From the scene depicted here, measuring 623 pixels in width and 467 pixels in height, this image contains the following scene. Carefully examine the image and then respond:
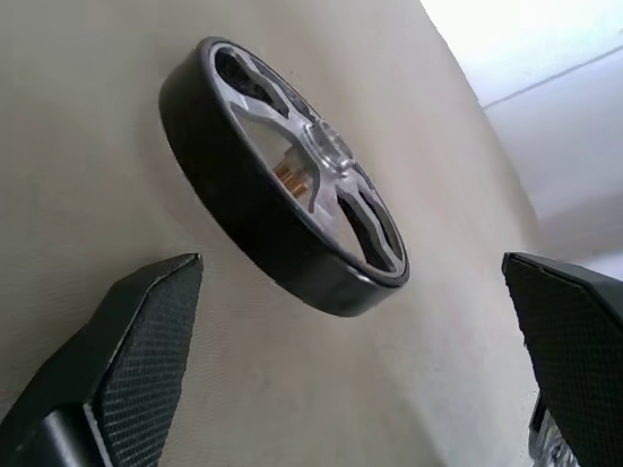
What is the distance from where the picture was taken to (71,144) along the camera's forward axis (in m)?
0.088

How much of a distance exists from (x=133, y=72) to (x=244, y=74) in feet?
0.097

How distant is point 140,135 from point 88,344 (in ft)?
0.190

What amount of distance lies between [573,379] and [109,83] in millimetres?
113

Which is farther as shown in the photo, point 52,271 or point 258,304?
point 258,304

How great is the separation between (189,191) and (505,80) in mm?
726

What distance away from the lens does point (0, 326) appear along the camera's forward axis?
2.66 inches

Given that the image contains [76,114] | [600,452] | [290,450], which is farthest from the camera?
[290,450]

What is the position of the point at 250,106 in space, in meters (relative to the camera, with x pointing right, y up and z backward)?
(-0.017, 0.036, -0.124)

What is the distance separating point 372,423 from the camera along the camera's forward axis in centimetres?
15.0

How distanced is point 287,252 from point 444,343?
0.499 ft

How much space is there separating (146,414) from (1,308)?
0.028 metres

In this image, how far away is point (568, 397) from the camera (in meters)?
0.078

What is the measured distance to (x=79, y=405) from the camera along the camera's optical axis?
2.14 inches

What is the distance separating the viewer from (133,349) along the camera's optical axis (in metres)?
0.065

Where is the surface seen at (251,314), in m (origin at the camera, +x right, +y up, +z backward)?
(-0.016, -0.021, -0.115)

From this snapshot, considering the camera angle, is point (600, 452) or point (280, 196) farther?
point (280, 196)

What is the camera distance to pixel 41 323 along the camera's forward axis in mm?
72

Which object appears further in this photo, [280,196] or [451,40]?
[451,40]

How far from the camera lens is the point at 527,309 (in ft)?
0.307

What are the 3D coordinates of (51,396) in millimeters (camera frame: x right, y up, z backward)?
(-33, -21, -56)

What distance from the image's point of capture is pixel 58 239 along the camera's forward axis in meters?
0.079

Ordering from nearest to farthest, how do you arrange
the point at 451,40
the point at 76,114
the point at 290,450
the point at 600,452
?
1. the point at 600,452
2. the point at 76,114
3. the point at 290,450
4. the point at 451,40
